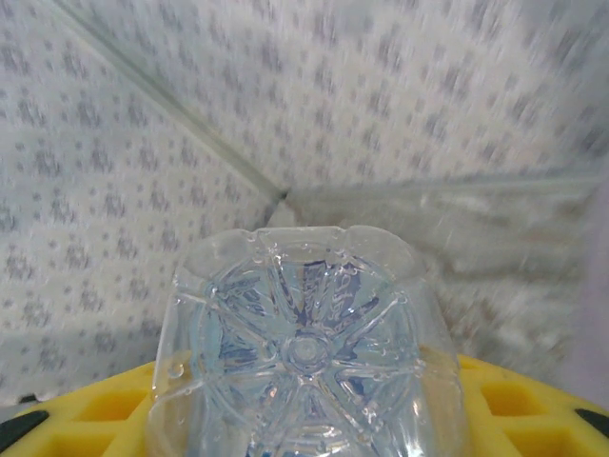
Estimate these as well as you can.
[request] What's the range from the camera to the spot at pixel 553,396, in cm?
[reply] 6.6 cm.
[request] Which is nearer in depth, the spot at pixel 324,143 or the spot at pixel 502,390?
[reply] The spot at pixel 502,390.
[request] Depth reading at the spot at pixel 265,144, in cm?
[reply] 78.0 cm.
